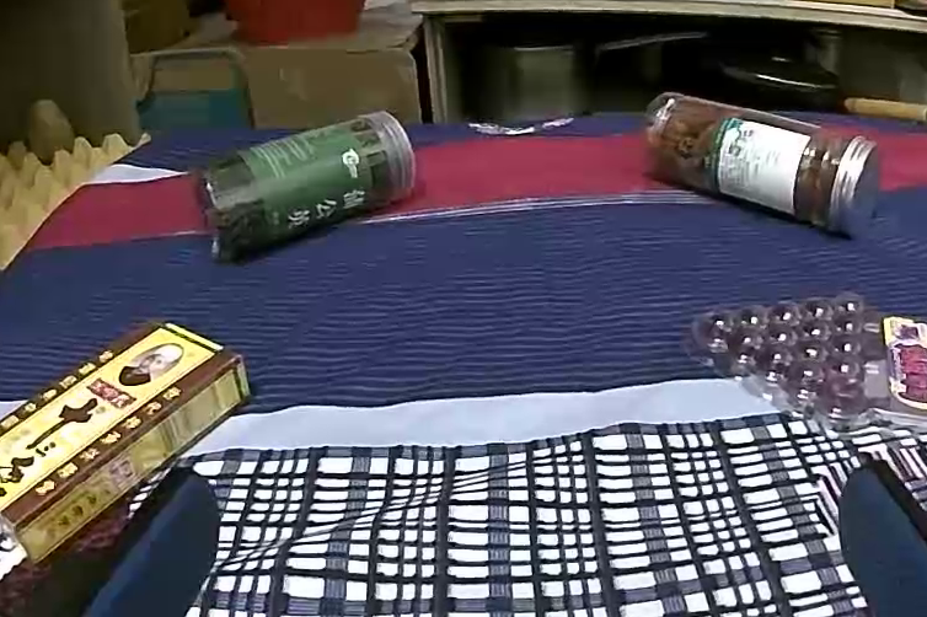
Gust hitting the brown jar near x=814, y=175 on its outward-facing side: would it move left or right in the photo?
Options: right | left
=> left
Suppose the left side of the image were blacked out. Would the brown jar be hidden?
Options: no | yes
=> no
